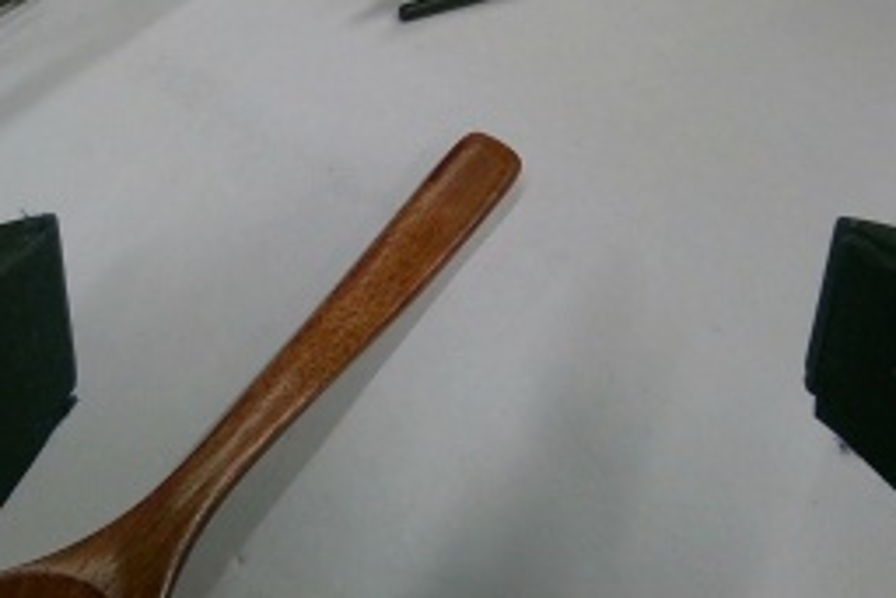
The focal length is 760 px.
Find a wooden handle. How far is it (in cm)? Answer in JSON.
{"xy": [470, 180], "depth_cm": 16.9}
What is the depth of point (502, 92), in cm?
19.9
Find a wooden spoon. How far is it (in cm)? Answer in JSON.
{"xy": [110, 575], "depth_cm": 11.2}
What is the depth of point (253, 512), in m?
0.126
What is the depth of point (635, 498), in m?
0.134
